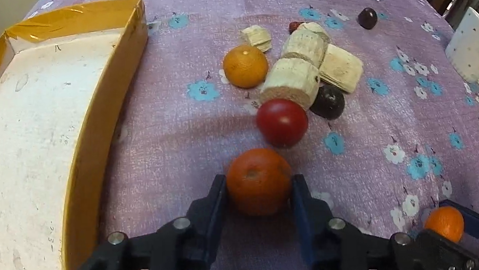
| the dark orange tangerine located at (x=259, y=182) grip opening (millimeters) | 33 |
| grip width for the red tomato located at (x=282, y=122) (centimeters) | 3 |
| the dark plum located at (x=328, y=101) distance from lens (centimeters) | 15 |
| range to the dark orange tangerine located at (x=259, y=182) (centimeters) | 10 |
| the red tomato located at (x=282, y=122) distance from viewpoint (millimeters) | 131 |
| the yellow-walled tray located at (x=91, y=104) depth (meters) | 0.10 |
